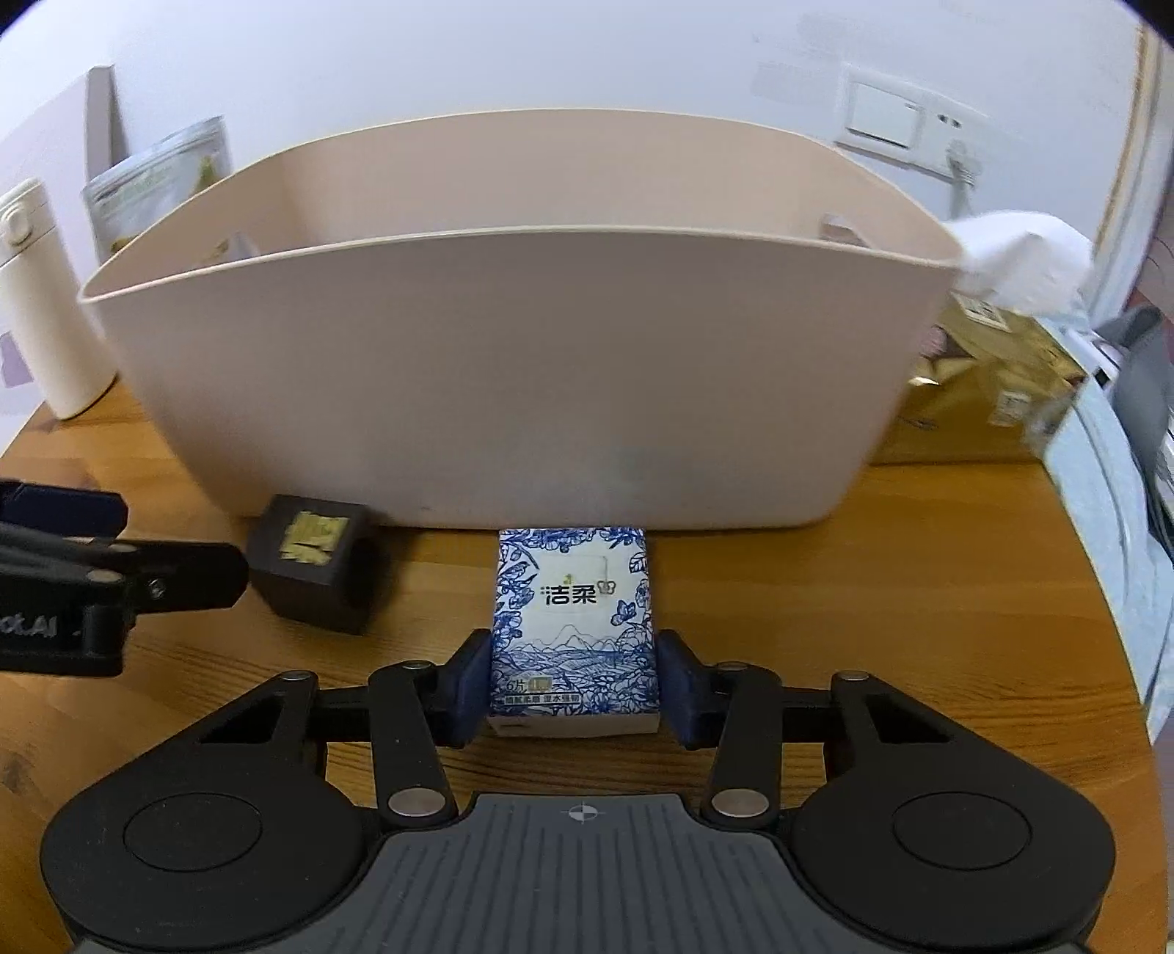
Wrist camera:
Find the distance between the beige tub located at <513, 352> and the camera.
approx. 124 mm
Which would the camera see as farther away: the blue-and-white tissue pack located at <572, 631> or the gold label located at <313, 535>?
the gold label
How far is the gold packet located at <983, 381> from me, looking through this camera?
approx. 184 mm
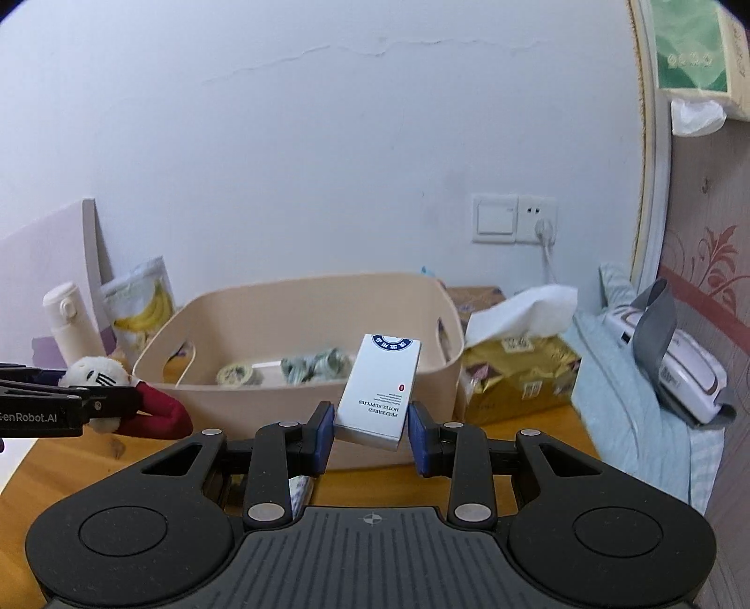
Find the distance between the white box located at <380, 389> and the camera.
approx. 146 mm
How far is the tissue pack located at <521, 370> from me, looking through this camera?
approx. 318 mm
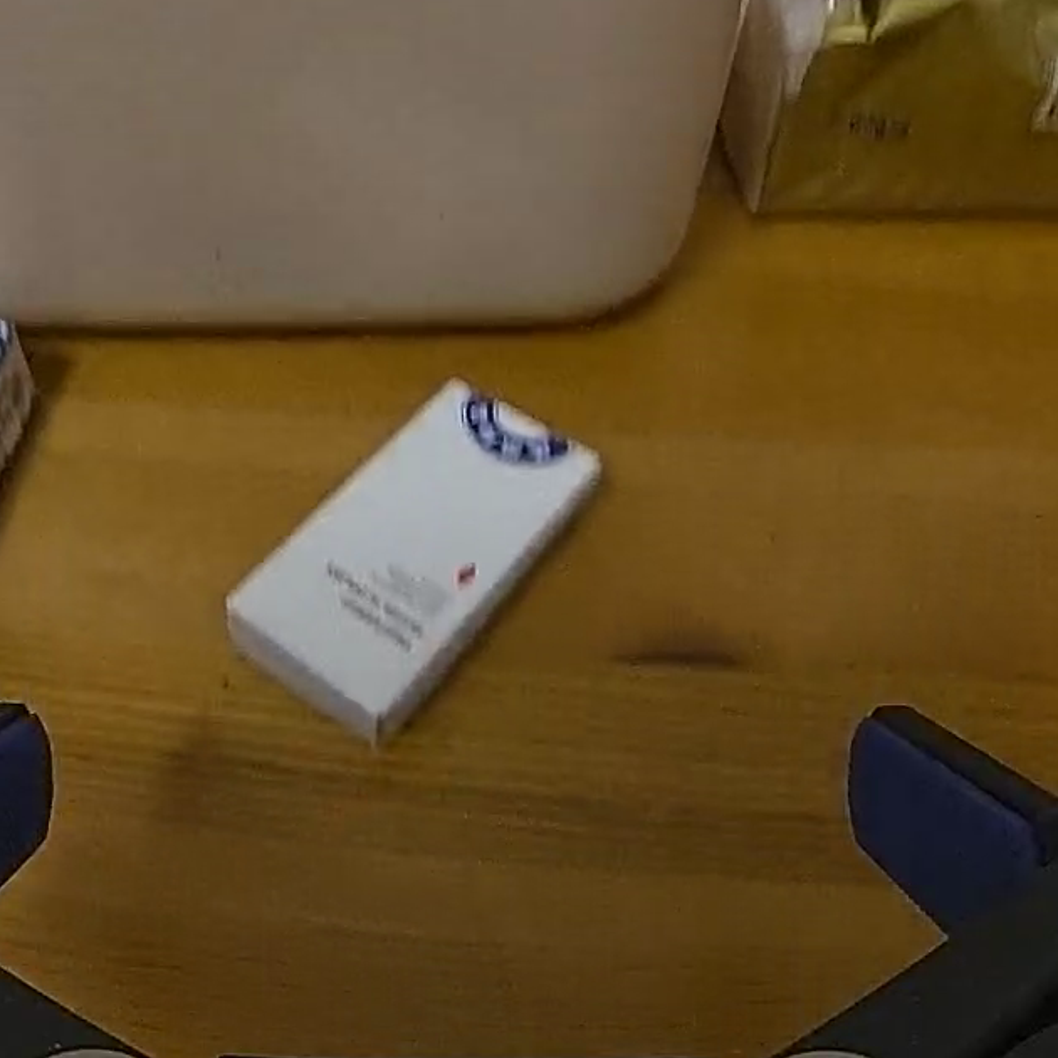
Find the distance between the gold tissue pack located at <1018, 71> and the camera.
approx. 241 mm
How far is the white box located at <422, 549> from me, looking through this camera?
approx. 198 mm
